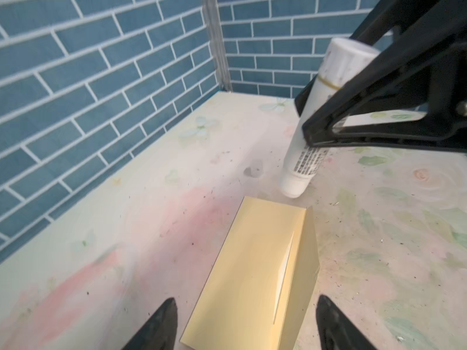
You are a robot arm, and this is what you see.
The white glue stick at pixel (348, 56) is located 4.7 in from the end effector's fingertips.
